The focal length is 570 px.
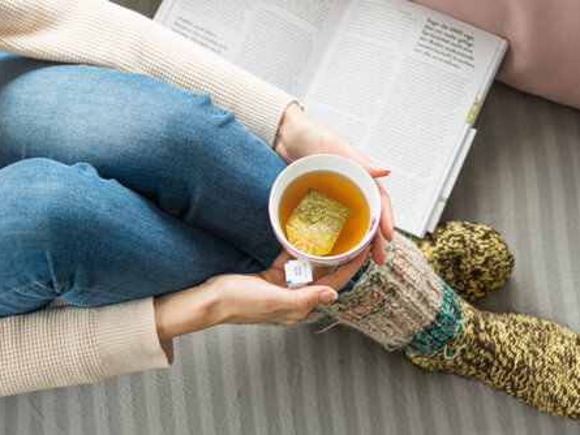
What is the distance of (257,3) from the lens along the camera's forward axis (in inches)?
41.3

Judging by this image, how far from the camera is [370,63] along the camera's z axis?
3.33 feet

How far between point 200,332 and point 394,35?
62 cm

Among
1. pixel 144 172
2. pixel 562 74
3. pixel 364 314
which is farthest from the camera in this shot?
pixel 562 74

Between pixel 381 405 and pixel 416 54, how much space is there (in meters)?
0.61

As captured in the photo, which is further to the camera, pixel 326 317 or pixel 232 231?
pixel 326 317

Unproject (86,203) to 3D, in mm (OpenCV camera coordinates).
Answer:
(-216, -15, 597)

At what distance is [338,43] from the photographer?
1032 mm

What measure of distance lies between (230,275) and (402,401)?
0.46 m

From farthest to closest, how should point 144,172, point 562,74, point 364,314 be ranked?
point 562,74 > point 364,314 > point 144,172

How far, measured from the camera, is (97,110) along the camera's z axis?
0.67 meters

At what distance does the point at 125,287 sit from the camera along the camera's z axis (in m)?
0.63

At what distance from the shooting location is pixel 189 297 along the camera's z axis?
2.17ft

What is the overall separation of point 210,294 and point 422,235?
0.46 metres

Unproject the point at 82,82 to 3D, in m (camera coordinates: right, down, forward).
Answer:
(-0.25, -0.16, 0.69)

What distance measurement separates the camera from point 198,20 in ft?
3.43

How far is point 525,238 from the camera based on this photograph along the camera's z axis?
1038 millimetres

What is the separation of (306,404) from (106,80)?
61 centimetres

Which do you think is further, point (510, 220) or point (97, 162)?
point (510, 220)

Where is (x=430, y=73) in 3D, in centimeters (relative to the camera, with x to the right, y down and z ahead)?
(25, -25, 101)

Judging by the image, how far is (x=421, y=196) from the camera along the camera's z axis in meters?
0.99

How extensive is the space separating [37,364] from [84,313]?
74 millimetres

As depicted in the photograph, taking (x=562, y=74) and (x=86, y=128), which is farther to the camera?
(x=562, y=74)
